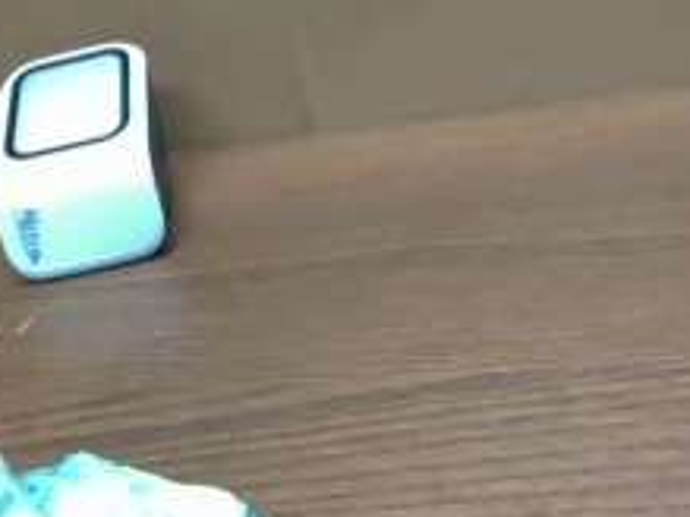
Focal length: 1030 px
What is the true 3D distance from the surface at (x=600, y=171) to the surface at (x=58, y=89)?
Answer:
Around 300 millimeters
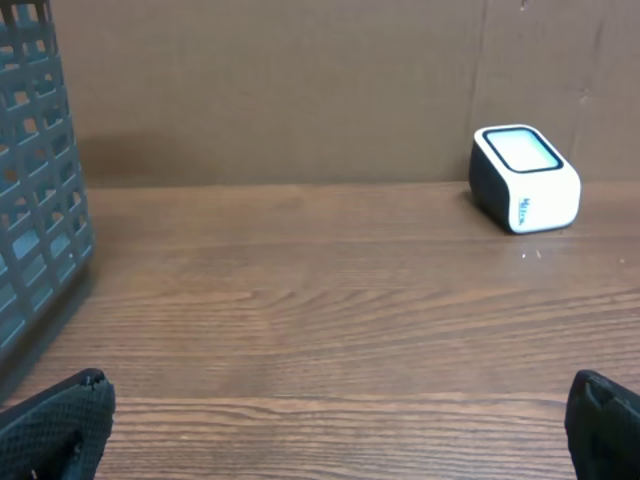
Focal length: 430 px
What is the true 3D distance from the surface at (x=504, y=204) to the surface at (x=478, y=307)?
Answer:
Around 152 millimeters
